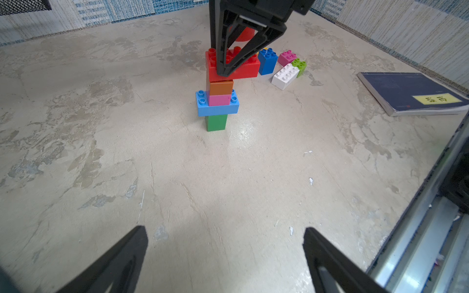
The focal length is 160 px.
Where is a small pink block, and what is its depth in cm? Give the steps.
Position in the image: (217, 100)
Edge pixels: (208, 100), (230, 99)
Size in the image = sqrt((230 - 208)^2 + (100 - 99)^2) = 22 px
Physical size ≈ 3.1 cm
Distance from the camera = focal length * physical size / size in the image = 160 * 3.1 / 22 = 22.5 cm
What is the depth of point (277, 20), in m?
0.15
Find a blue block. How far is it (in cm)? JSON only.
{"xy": [267, 57], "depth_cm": 35.3}
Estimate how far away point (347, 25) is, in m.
0.58
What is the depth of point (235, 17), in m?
0.14
